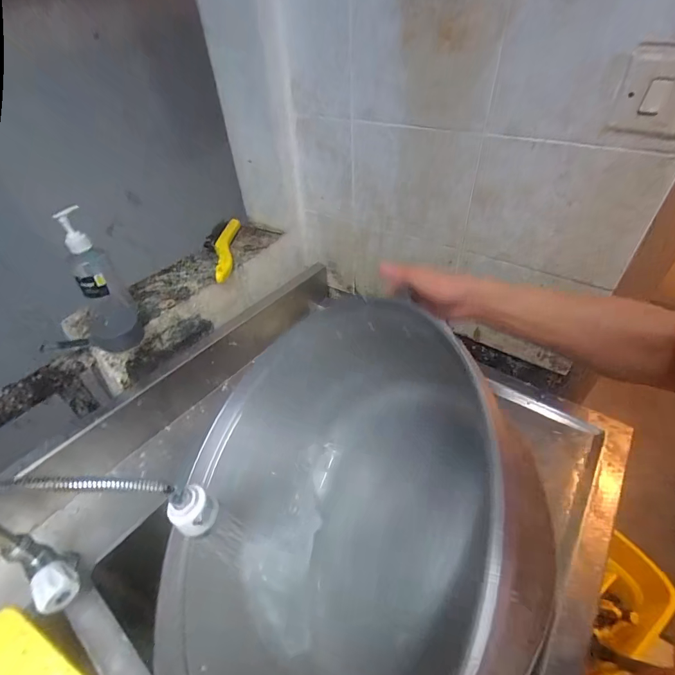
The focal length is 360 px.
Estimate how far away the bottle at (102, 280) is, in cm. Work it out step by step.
Edge pixels: (77, 205), (101, 349)
Actual size ≈ 23.8 cm
Apparent size = sqrt((101 - 77)^2 + (349 - 205)^2) = 146 px
Depth = focal length * actual size / apparent size = 360 * 23.8 / 146 = 58.7 cm
